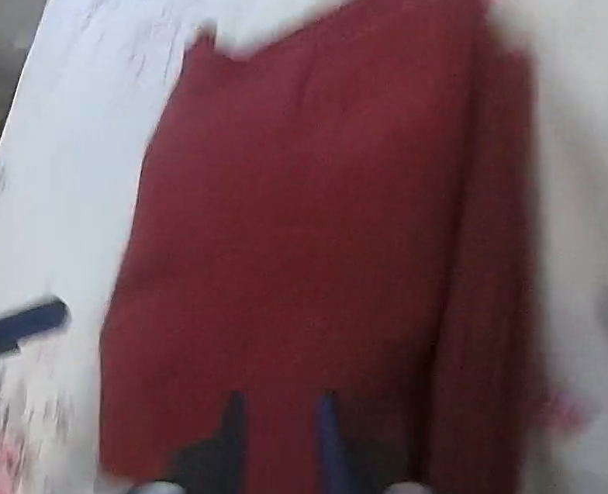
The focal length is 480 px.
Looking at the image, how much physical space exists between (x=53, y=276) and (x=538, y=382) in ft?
1.71

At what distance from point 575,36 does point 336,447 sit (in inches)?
8.16

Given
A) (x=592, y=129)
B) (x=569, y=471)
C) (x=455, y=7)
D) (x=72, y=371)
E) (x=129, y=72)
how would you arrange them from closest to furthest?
(x=569, y=471)
(x=592, y=129)
(x=455, y=7)
(x=72, y=371)
(x=129, y=72)

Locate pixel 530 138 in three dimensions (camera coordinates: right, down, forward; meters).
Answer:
(0.097, -0.049, 0.186)

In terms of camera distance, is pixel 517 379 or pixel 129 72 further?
pixel 129 72

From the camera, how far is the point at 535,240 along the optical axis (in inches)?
6.89

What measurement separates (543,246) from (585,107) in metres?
0.07

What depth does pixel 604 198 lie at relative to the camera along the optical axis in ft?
0.53

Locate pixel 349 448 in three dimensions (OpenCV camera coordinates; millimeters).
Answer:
(10, 42, 92)

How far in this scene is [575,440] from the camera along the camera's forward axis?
0.14 meters

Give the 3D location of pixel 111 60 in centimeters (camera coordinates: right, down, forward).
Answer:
(-27.2, -27.5, 61.0)

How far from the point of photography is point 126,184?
17.75 inches

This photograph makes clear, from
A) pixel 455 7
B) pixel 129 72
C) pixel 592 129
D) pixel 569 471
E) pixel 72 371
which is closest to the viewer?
pixel 569 471

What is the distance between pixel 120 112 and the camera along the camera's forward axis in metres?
0.52

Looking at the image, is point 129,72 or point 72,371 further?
point 129,72

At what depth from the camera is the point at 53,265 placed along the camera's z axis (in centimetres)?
51.7

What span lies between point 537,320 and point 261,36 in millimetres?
314

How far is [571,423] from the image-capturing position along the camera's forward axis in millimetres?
145

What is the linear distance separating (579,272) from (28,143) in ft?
2.89

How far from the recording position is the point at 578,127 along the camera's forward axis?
173 mm

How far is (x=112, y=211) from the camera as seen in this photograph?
0.46 meters

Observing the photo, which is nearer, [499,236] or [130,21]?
[499,236]

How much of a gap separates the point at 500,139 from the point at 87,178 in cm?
47.8
